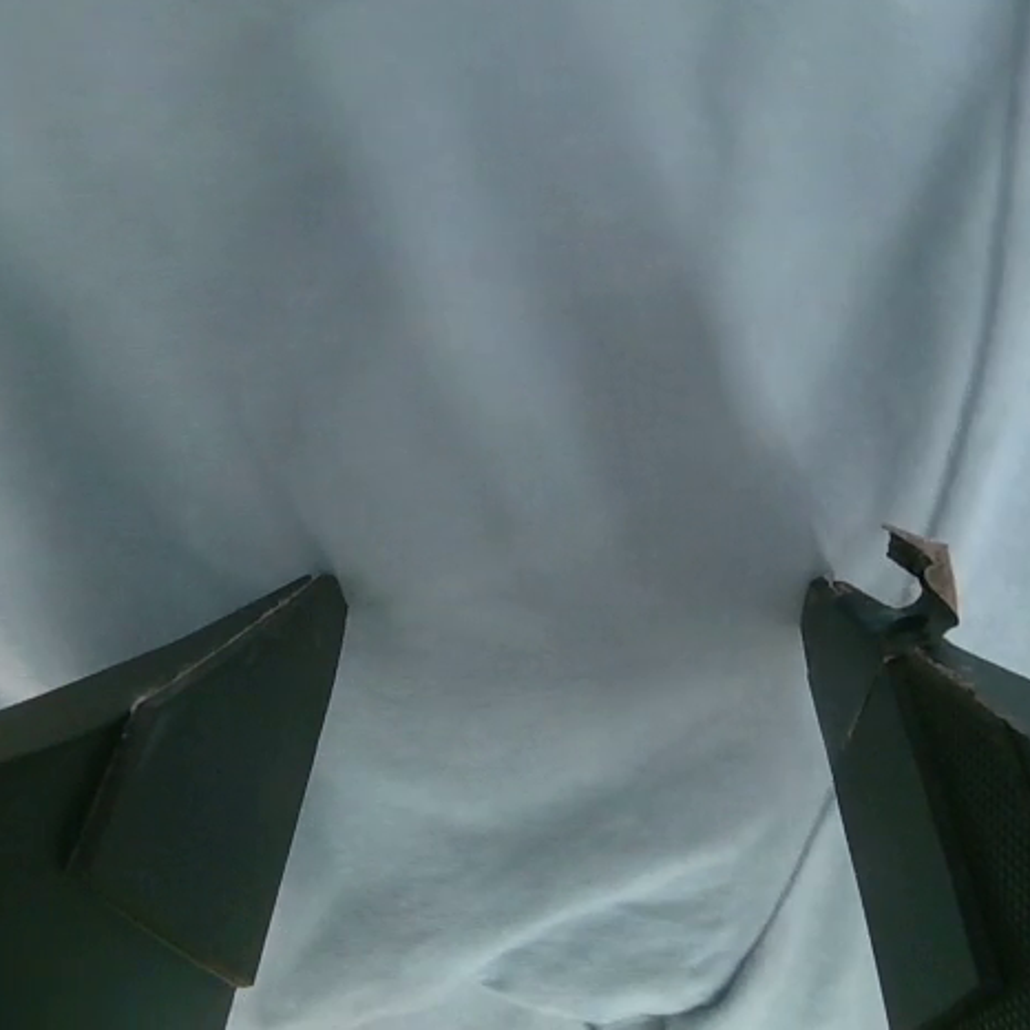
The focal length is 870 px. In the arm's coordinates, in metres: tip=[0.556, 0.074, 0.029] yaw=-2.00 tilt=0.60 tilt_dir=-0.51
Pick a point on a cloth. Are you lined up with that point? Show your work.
Cloth: at (558, 310)
Going straight down, the gripper lands at: (564, 590)
Gap right in the image ≈ -0.001 m
Gap up in the image ≈ 0.049 m
Image right, in the arm's axes = (cos(yaw), sin(yaw)) = (cos(-2.00), sin(-2.00)) = (-0.416, -0.909)
Image up, in the arm's axes = (-sin(yaw), cos(yaw)) = (0.909, -0.416)
Move = gap right · image right + gap up · image up = -0.001 · (-0.416, -0.909) + 0.049 · (0.909, -0.416) = (0.045, -0.019) m
Goal = tip + move = (0.556, 0.074) + (0.045, -0.019) = (0.601, 0.055) m
Length of the move = √(0.045² + (-0.019)²) = 0.049 m
Lined up (within 0.02 m)? 0.049 ≥ 0.02, so no
